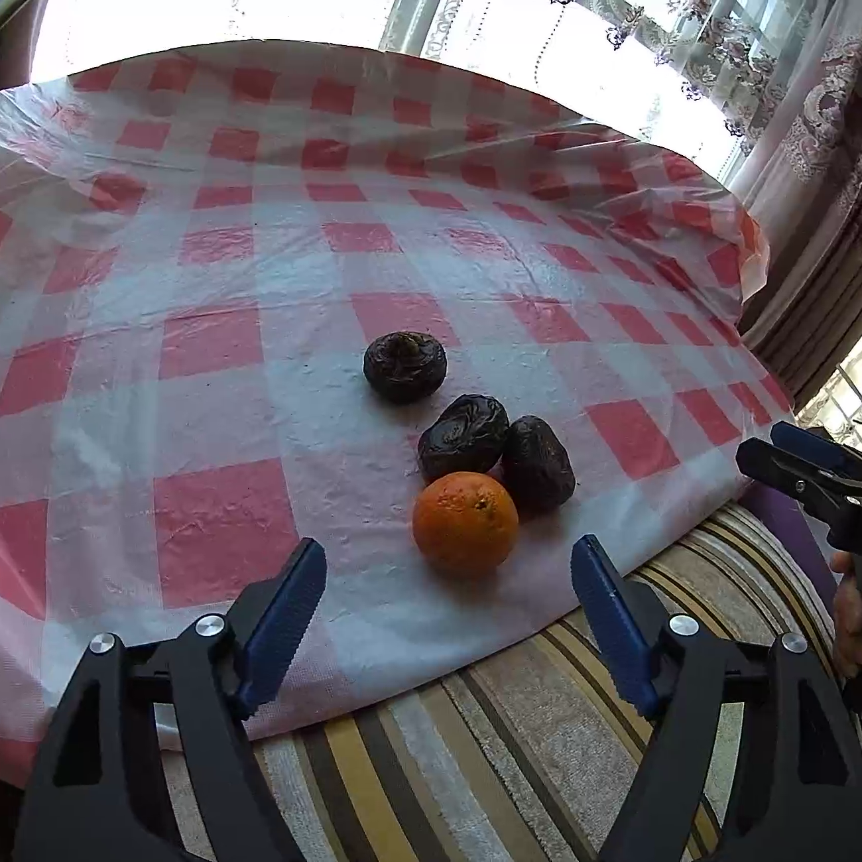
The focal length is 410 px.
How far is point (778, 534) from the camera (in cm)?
26.2
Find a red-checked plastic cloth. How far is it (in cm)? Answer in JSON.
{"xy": [168, 255], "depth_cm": 21.7}
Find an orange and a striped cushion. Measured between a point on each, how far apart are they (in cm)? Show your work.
Orange: at (466, 522), depth ≈ 13.3 cm
Striped cushion: at (517, 755), depth ≈ 9.9 cm
Difference across the image ≈ 7.4 cm
Depth difference = 13.3 − 9.9 = 3.4 cm
Distance = √(difference across the image² + depth difference²) = √(7.4² + 3.4²) = 8.1 cm
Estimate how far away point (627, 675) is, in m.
0.070
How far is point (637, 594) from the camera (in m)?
0.084
